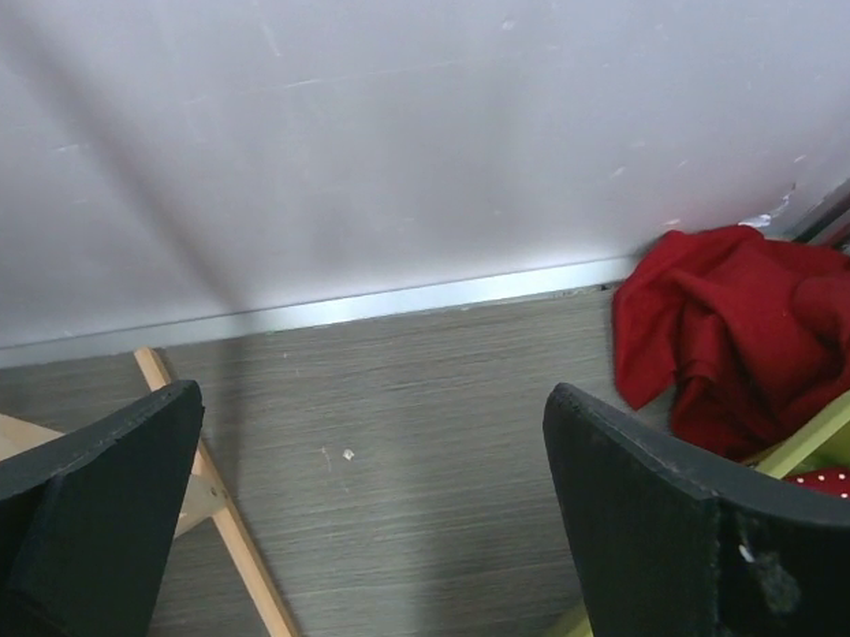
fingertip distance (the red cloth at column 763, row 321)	14.2 inches
